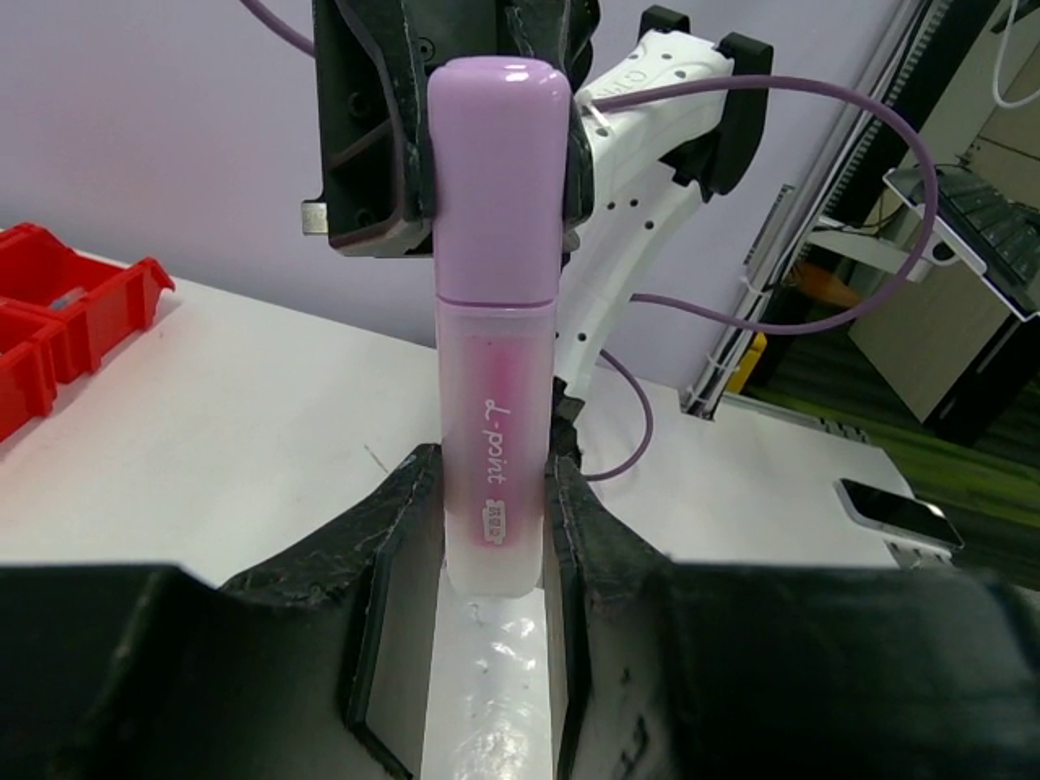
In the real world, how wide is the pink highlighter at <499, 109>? 2.3 cm
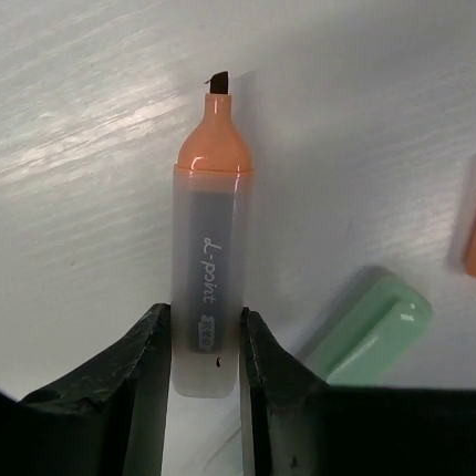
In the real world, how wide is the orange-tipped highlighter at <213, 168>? 2.1 cm
